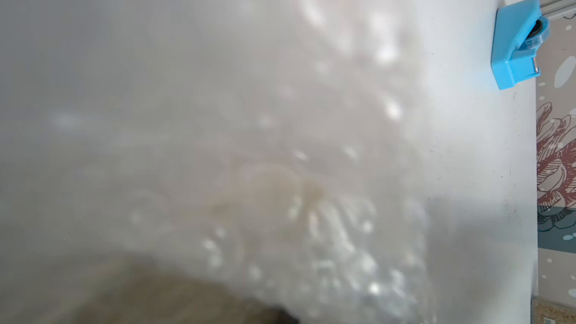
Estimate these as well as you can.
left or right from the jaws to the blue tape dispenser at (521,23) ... Right
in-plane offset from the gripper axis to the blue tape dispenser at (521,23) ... Right 23.5 cm / up 9.0 cm
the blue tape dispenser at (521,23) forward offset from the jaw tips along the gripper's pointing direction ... 27.8 cm
